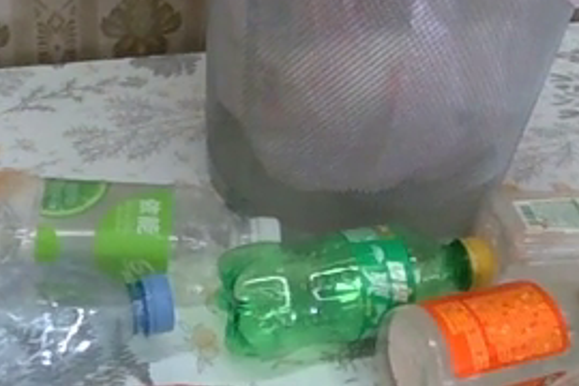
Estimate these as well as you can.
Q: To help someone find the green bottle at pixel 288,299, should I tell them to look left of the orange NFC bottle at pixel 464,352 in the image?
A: Yes
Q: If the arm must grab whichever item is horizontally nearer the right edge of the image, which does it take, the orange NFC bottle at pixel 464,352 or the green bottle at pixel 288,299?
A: The orange NFC bottle
